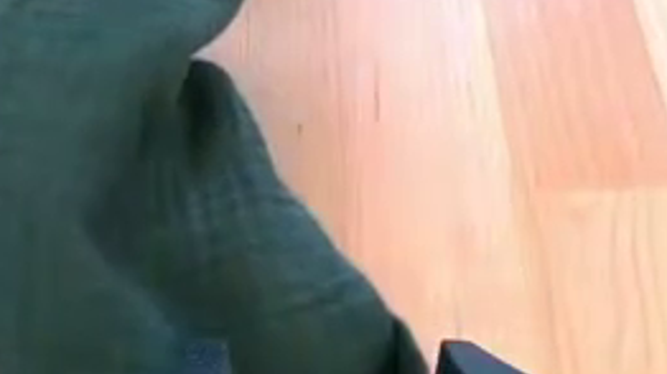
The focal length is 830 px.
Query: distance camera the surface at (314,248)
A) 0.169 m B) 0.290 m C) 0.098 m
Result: A
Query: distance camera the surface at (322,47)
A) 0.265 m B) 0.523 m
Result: A
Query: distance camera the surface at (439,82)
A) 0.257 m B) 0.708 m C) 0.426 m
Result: A
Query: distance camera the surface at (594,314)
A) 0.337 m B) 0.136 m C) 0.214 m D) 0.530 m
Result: C
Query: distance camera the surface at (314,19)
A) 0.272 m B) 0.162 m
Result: A
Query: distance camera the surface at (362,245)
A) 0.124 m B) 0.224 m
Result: B
